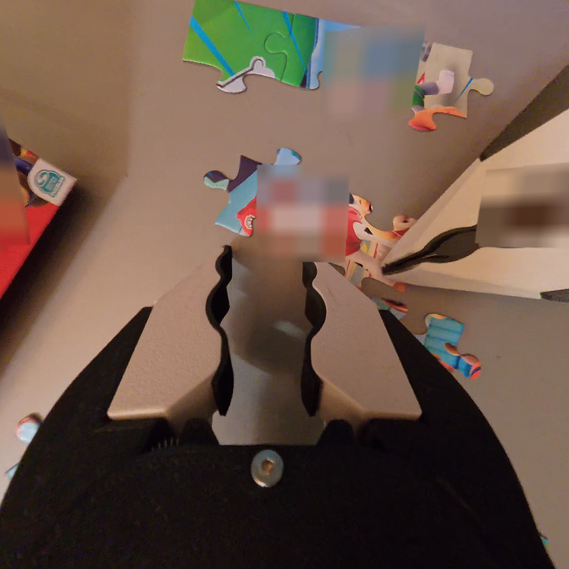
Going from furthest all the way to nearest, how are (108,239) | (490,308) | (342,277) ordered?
(490,308)
(108,239)
(342,277)

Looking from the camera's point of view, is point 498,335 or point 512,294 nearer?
point 512,294

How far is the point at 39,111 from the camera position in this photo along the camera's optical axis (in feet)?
0.482

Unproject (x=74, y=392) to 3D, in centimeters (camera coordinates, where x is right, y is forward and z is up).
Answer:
(-5.2, 6.5, -2.6)

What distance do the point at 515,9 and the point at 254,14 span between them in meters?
0.168

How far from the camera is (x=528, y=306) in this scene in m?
0.170

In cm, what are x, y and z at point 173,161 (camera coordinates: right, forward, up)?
(-6.4, 15.3, 7.1)

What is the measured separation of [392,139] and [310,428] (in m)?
0.176

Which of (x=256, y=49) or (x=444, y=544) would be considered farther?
(x=256, y=49)

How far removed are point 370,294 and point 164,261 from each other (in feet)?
0.390

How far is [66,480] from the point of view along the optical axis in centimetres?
5.0

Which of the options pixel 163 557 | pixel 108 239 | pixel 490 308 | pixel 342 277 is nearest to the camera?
pixel 163 557

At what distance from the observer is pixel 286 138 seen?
6.35 inches

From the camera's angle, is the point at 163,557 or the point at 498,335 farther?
the point at 498,335

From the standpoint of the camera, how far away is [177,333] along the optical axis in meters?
0.083

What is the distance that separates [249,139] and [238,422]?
6.32 inches

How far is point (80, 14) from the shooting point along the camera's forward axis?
0.499 ft

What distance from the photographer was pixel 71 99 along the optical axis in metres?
0.149

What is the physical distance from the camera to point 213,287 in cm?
10.3

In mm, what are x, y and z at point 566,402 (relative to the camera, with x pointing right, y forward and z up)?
(162, 168, -68)

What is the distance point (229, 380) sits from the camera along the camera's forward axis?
0.080 metres

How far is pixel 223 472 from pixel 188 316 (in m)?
0.051

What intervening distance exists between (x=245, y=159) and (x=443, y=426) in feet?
0.501
